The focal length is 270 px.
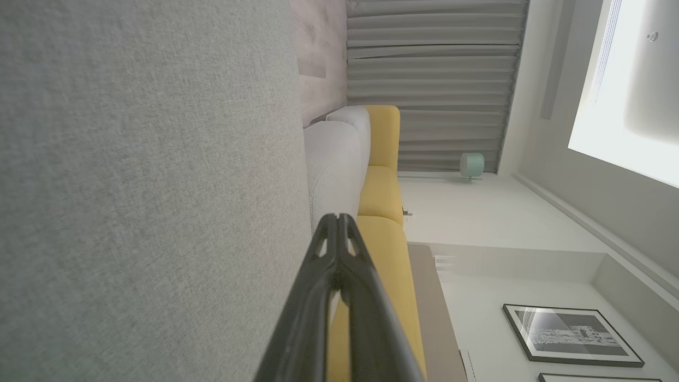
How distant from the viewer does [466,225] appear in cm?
228.5

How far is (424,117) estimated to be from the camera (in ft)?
11.606

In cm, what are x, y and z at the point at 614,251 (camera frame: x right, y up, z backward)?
(200.2, -44.0, -184.6)

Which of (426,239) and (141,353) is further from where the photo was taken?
(426,239)

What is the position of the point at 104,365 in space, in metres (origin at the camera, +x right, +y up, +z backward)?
(-0.101, -0.075, -0.104)

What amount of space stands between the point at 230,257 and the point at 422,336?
4.359ft

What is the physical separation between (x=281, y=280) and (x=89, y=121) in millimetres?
225

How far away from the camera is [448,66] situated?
3.297m

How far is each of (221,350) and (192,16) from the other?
8.55 inches

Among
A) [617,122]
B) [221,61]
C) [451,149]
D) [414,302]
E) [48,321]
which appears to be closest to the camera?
[48,321]

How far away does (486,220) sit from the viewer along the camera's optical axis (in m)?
2.360

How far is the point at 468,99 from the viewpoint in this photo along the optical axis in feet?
11.129

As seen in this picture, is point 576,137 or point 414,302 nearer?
point 414,302

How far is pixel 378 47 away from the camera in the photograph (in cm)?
332.9

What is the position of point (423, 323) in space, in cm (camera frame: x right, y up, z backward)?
(42.5, -67.3, -132.0)

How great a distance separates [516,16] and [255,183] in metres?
3.991

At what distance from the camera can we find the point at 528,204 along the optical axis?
2679 mm

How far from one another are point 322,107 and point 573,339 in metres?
2.229

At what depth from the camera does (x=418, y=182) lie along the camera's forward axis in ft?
10.960

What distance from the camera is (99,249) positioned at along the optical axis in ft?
0.339

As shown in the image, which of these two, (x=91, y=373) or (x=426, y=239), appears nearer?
(x=91, y=373)

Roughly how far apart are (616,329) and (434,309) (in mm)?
1188

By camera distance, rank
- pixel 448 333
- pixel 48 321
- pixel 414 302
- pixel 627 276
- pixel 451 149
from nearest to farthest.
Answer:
pixel 48 321 → pixel 414 302 → pixel 448 333 → pixel 627 276 → pixel 451 149
